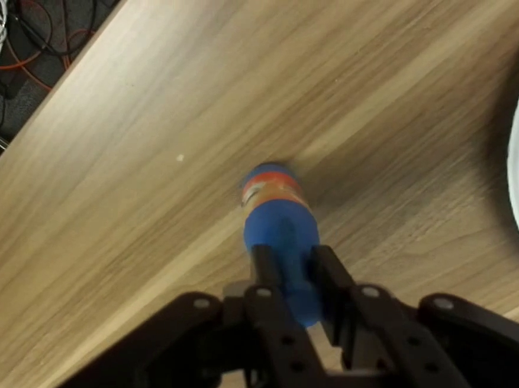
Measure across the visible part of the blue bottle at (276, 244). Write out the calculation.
Actual size ≈ 3.1 cm
Edges: (246, 247), (320, 242)
Size in the image = √((320 - 246)² + (247 - 242)²) = 74 px
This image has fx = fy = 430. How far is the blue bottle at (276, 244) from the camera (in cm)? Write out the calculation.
Depth = focal length × actual size / size in the image = 430 × 3.1 / 74 = 18.0 cm
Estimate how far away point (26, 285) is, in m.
0.299
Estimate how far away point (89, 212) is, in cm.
26.8
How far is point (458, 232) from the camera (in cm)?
24.7
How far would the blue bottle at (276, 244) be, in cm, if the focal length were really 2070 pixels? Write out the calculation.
Depth = focal length × actual size / size in the image = 2070 × 3.1 / 74 = 86.7 cm
